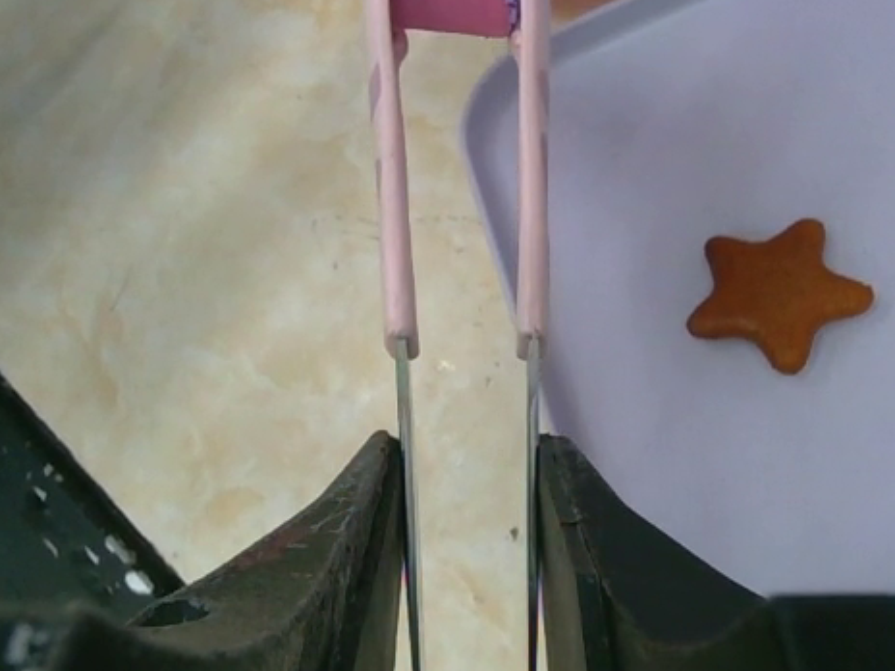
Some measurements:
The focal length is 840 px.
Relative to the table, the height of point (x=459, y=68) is 0.0 cm.
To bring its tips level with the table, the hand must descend 11.3 cm.
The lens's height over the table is 25.3 cm.
